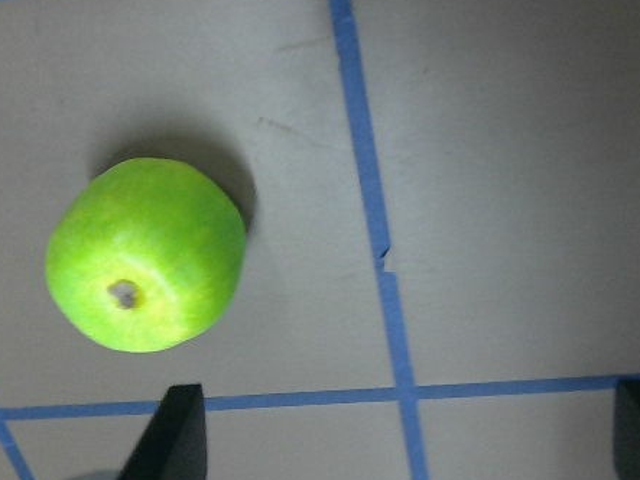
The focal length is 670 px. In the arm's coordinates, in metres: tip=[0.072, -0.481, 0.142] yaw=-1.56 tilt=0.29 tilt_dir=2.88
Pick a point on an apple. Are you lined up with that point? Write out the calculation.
Apple: pixel (145, 249)
Where the gripper would land: (408, 154)
Offset right in the picture: about -0.099 m
Offset up in the picture: about -0.013 m
Picture right, in the arm's axes = (cos(yaw), sin(yaw)) = (cos(-1.56), sin(-1.56)) = (0.011, -1.000)
Picture up, in the arm's axes = (-sin(yaw), cos(yaw)) = (1.000, 0.011)
Move = offset right * picture right + offset up * picture up = -0.099 * (0.011, -1.000) + (-0.013) * (1.000, 0.011) = (-0.014, 0.099) m
Target = tip + move = (0.072, -0.481) + (-0.014, 0.099) = (0.058, -0.382) m
Distance to move = sqrt((-0.014)^2 + 0.099^2) = 0.100 m
Lined up (within 0.02 m)? 0.100 >= 0.02, so no
